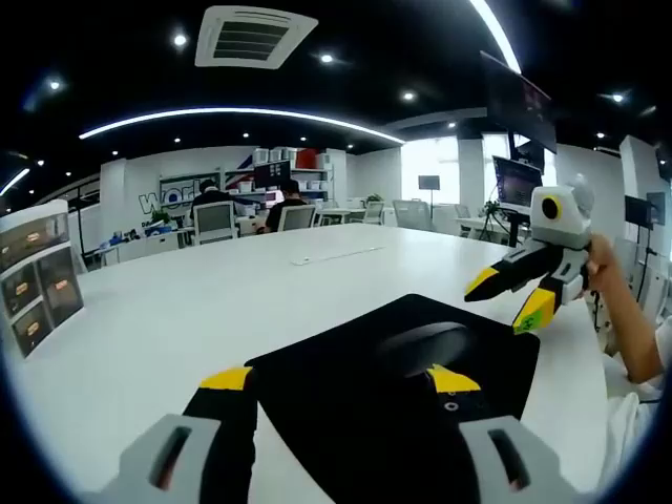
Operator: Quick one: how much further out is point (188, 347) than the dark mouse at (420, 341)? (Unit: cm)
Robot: ~3cm
